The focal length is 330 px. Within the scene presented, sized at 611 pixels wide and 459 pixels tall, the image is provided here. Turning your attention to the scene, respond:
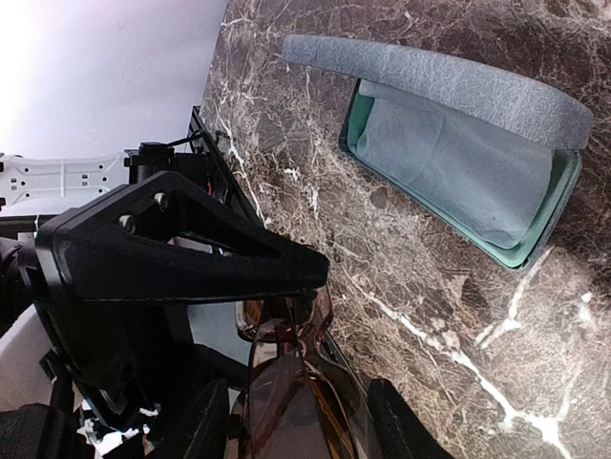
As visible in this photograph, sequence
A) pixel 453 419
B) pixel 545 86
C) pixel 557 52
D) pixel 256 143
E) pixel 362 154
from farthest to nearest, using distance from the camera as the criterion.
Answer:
1. pixel 256 143
2. pixel 362 154
3. pixel 453 419
4. pixel 557 52
5. pixel 545 86

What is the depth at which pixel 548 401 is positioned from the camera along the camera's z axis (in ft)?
0.40

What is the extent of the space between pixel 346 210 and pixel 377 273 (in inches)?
2.27

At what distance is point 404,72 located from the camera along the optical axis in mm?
105

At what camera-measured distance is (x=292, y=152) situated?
32.4 centimetres

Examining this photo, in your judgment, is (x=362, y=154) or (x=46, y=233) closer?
(x=46, y=233)

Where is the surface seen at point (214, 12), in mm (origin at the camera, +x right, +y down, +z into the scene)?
(-156, -411, 514)

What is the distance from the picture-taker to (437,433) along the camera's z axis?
0.596 feet

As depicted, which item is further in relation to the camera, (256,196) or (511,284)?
(256,196)

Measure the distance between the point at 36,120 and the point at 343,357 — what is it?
2.291 feet

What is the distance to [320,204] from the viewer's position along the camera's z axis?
0.29 metres

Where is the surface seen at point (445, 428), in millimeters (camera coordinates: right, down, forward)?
(100, 133, 177)

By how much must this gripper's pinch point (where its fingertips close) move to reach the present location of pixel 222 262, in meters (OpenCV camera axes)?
(-0.022, -0.042, 0.003)

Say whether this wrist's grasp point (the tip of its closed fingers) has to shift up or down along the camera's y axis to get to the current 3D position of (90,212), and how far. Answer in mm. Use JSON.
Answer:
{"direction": "up", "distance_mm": 58}

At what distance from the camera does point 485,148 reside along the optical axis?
0.16m

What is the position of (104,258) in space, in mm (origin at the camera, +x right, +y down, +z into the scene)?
(-55, 8, 82)

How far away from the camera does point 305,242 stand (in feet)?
1.02

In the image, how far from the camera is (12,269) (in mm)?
115

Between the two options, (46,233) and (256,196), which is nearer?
(46,233)

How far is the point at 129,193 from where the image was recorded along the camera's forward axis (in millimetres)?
111

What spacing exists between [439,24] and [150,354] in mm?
250

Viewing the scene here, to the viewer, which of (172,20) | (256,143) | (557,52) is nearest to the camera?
(557,52)

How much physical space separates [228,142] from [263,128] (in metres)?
0.12

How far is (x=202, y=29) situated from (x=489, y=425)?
695mm

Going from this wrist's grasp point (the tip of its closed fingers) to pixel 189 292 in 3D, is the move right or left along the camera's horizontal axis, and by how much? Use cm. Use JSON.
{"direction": "left", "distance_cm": 3.1}

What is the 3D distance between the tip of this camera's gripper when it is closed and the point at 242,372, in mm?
66

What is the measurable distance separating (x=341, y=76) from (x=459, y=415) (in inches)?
10.67
